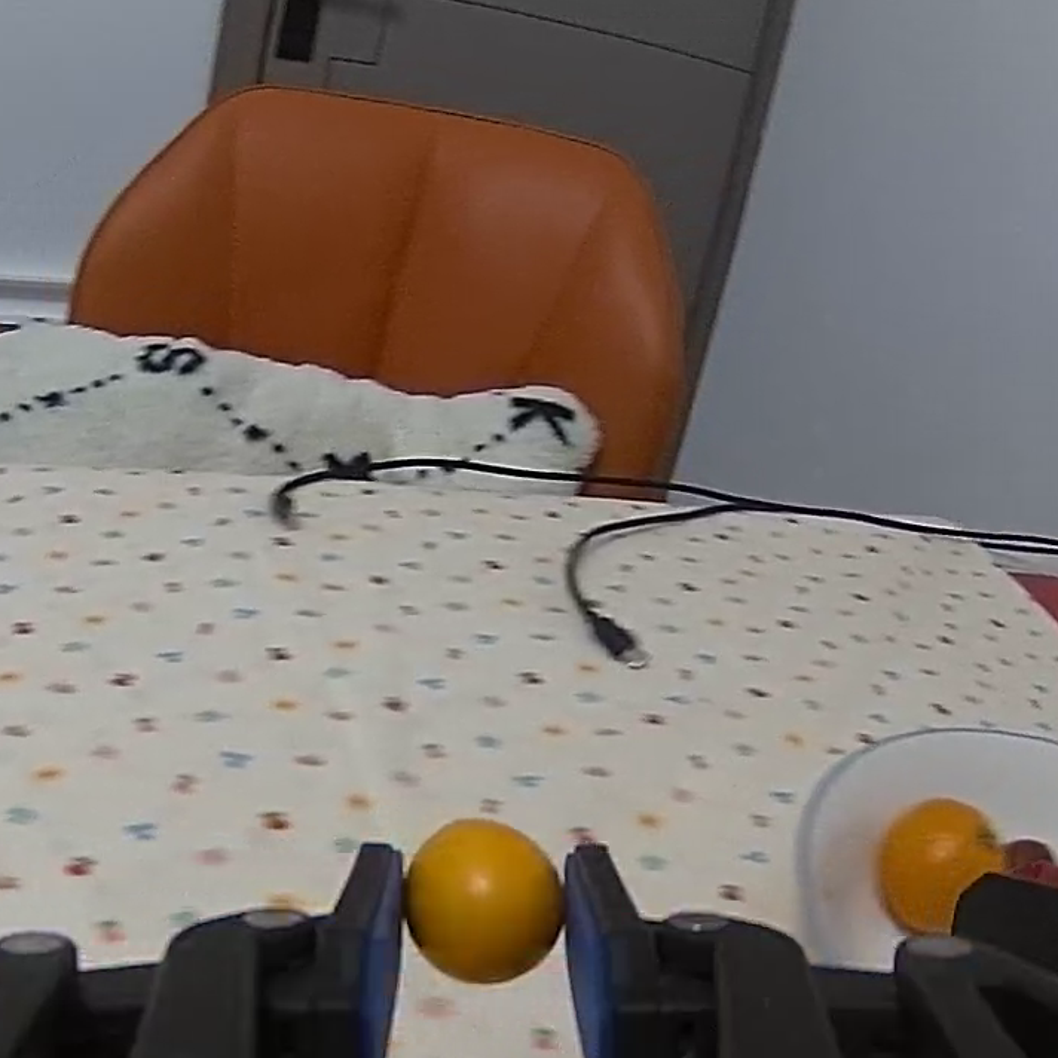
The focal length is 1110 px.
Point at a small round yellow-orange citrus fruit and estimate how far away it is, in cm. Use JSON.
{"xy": [482, 887], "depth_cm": 14.3}
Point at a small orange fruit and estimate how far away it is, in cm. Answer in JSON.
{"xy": [935, 847], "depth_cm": 28.3}
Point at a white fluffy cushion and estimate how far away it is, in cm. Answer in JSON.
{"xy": [43, 397], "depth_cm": 73.4}
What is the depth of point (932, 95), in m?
1.299
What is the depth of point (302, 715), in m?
0.345
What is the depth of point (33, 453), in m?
0.721
